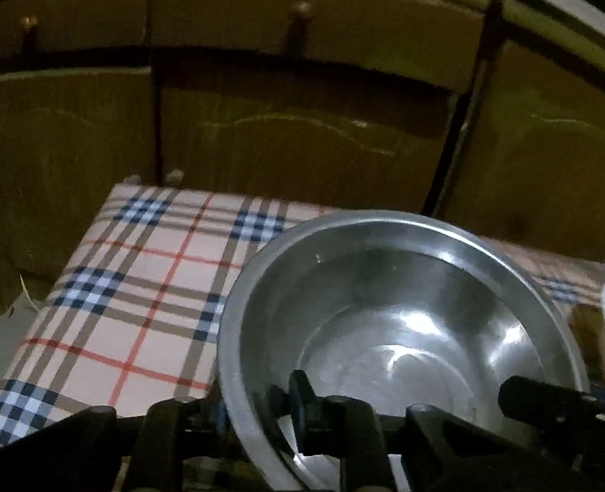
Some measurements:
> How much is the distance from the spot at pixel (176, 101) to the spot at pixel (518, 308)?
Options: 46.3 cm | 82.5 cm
46.3 cm
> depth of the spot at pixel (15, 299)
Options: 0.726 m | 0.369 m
0.726 m
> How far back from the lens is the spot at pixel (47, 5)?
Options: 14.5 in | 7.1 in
14.5 in
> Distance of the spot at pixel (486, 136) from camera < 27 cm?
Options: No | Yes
No
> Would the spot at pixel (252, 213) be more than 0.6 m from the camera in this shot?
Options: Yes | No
No
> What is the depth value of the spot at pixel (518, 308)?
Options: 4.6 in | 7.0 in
7.0 in
